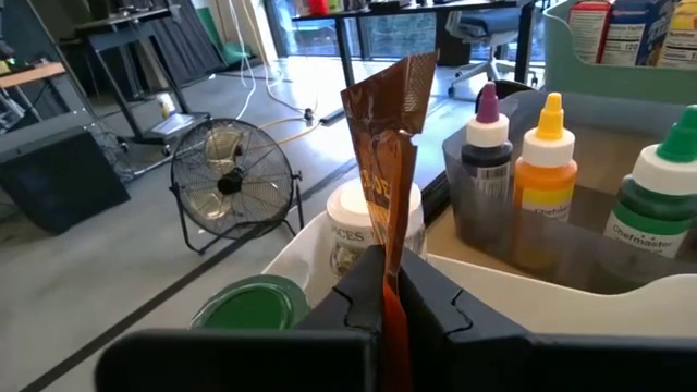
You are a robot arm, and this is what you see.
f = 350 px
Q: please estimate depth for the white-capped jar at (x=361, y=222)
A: 15.1 cm
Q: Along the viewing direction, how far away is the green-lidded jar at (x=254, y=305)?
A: 12.2 cm
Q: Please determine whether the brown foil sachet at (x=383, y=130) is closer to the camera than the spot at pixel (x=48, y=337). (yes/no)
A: yes
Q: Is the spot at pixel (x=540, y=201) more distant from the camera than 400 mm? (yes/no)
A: no
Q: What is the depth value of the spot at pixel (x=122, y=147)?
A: 273.3 cm
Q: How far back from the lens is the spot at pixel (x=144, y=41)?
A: 280.9 cm
